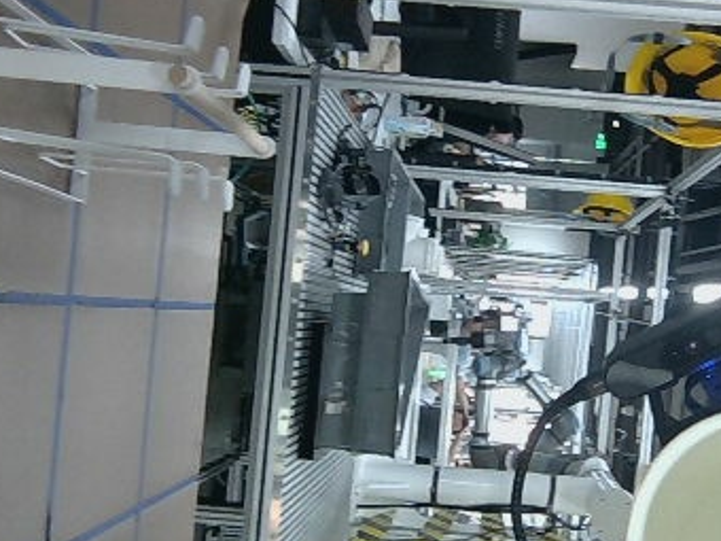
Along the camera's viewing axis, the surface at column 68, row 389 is 0.96 m out.
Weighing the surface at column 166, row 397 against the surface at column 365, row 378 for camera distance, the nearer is the surface at column 166, row 397.
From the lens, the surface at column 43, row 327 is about 0.90 m away.
